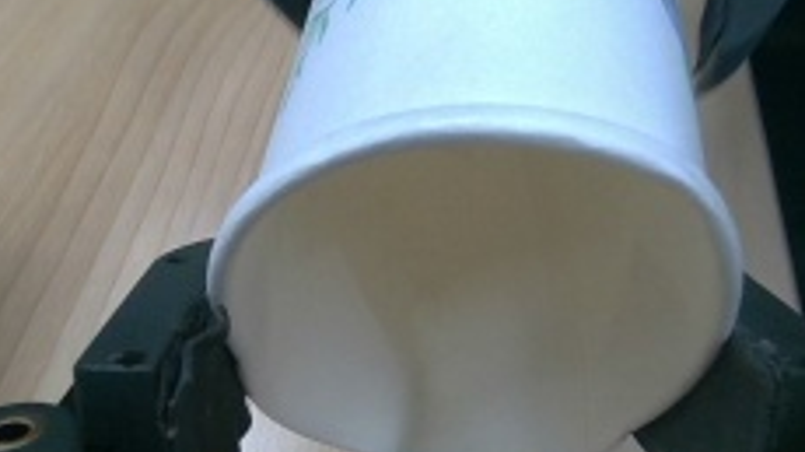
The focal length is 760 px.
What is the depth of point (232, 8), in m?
0.308
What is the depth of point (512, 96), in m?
0.065
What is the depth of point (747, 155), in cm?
25.8
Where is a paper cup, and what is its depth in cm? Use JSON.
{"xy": [474, 275], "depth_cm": 7.8}
